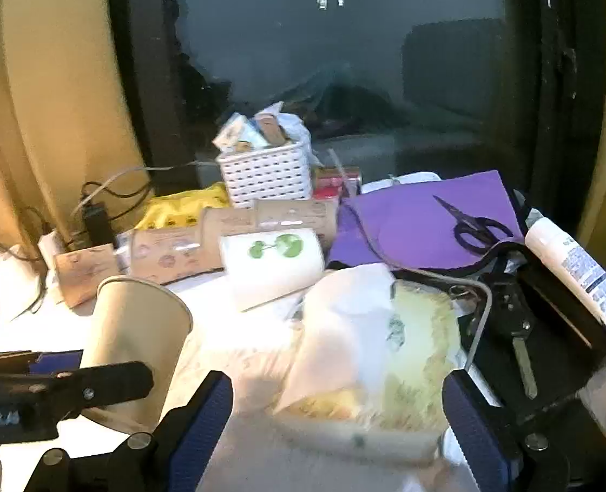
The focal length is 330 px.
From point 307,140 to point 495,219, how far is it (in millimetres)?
224

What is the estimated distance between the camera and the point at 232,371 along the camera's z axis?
0.242m

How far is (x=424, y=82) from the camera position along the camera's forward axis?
602 mm

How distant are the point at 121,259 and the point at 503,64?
91.8 cm

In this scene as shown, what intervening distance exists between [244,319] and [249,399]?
89 mm

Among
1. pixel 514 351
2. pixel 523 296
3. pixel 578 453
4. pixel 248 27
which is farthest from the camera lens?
pixel 248 27

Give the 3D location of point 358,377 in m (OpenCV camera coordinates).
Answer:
(0.023, 0.056, 0.132)

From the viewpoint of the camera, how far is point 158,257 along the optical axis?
334 mm

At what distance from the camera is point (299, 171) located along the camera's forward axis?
1.215 feet

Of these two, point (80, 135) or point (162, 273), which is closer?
point (162, 273)

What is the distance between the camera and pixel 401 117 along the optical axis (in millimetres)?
621

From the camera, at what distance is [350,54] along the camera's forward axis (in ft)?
1.706

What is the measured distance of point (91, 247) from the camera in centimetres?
40.3

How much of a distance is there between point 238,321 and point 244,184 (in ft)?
0.529

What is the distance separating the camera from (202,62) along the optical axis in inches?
17.10

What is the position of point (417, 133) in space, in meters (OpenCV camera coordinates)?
(0.237, -0.246, 0.656)

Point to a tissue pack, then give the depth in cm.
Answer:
(386, 358), 15.6 cm

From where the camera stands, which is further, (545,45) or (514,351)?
(545,45)
